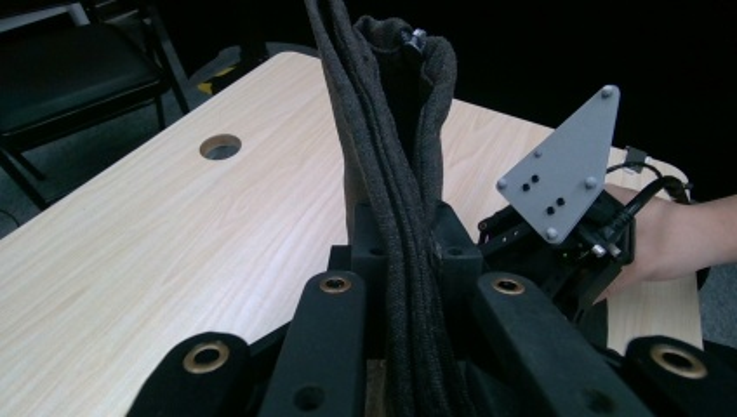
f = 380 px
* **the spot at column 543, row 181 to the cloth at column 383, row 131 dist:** 0.168 meters.
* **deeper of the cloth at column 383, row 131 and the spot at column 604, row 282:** The spot at column 604, row 282.
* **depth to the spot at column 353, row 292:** 0.071 meters.
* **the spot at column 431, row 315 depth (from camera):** 0.081 meters.
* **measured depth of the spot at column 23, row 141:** 0.829 meters.
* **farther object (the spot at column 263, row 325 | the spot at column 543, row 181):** The spot at column 263, row 325.
